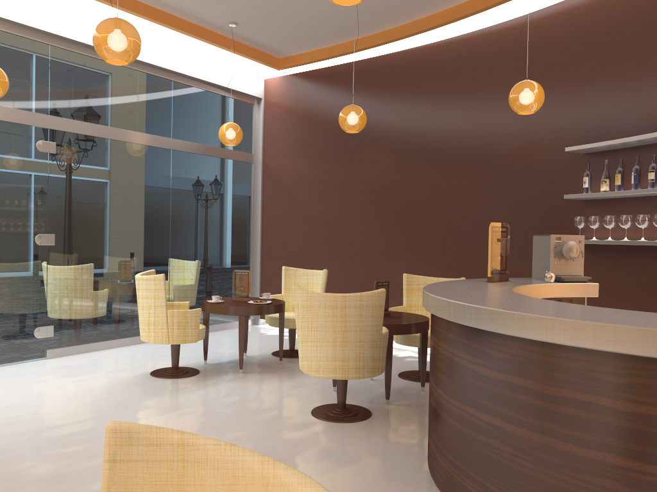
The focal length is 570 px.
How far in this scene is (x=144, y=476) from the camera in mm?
1093

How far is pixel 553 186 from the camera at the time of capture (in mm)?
5757

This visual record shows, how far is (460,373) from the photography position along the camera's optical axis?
2.71 m

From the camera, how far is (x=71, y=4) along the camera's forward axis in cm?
621

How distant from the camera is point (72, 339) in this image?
641 cm

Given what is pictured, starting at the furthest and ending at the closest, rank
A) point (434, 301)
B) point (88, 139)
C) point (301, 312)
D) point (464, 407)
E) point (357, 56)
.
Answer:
point (357, 56) > point (88, 139) > point (301, 312) > point (434, 301) > point (464, 407)

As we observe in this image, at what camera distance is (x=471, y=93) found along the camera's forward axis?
6.58 metres

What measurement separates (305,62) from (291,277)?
317 cm

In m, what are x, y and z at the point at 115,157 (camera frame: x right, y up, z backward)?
(-2.55, 1.06, -6.79)

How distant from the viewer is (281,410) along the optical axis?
14.8 feet

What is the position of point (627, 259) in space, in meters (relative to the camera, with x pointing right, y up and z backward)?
(2.65, -0.12, -5.05)

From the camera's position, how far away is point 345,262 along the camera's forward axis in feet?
25.8

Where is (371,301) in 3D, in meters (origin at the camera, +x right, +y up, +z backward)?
(0.31, -0.40, -4.12)

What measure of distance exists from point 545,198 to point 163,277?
387 centimetres

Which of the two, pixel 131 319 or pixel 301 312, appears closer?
pixel 301 312

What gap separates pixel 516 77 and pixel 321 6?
2.31 m

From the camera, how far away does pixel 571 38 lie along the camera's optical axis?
5.60m

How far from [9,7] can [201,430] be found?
15.3ft

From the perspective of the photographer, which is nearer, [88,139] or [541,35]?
[541,35]

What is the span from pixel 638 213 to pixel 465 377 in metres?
3.20

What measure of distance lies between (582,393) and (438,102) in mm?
5306

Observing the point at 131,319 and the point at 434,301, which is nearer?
the point at 434,301

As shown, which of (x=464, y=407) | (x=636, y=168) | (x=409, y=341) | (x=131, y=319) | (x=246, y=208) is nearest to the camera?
(x=464, y=407)
